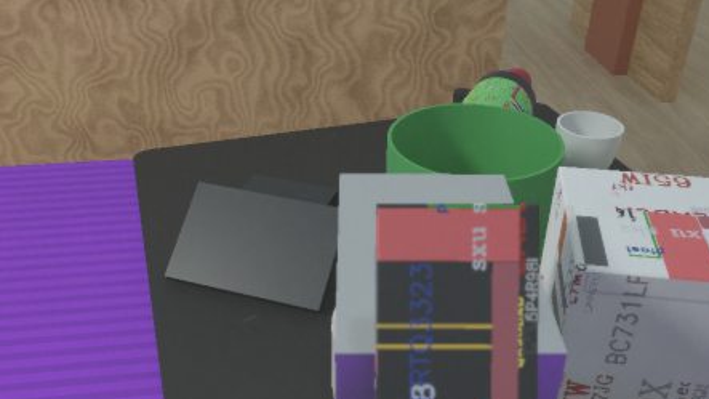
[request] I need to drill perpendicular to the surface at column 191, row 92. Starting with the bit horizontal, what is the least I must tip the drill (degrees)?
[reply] 0
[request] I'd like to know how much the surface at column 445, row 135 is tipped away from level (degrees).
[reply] 90
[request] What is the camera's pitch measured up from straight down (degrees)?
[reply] 59
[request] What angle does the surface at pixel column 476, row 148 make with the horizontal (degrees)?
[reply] 90
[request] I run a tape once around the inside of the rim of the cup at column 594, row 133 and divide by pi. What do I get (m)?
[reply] 0.052
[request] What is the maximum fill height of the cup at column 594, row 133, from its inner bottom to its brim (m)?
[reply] 0.039
